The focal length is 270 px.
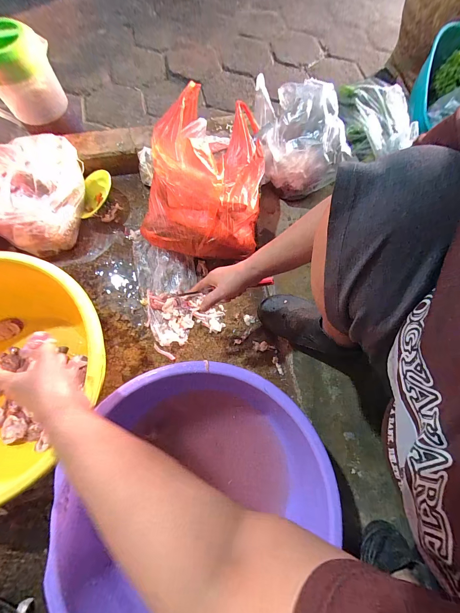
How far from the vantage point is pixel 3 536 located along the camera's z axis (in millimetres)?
523

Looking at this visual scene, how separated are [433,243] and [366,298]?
0.225ft

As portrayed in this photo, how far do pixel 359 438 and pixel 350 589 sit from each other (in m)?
0.495

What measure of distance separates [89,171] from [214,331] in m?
0.570

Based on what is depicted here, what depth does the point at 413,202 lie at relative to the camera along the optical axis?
0.196 meters

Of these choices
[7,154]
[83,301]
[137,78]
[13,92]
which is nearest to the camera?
[83,301]

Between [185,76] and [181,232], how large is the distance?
72.1 centimetres

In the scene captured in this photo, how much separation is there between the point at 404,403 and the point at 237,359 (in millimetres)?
444

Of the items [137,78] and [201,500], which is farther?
[137,78]

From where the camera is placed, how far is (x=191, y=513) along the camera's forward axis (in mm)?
206

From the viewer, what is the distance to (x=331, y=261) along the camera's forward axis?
25.9 centimetres

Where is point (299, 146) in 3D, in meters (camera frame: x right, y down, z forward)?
(0.173, -0.394, 0.655)

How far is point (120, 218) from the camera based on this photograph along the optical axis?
28.81 inches

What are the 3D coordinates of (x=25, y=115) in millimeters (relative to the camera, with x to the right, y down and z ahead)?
(-539, -503, 700)

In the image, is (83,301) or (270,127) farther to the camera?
(270,127)

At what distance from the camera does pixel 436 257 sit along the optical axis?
203mm

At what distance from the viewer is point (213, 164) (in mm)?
570

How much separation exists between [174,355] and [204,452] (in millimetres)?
221

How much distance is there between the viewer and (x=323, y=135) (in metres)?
0.640

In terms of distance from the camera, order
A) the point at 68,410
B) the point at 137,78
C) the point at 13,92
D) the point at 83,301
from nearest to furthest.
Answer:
the point at 68,410, the point at 83,301, the point at 13,92, the point at 137,78

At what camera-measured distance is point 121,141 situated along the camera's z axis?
0.730 m

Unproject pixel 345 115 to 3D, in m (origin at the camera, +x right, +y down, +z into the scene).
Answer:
(0.306, -0.506, 0.703)

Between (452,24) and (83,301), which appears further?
(452,24)
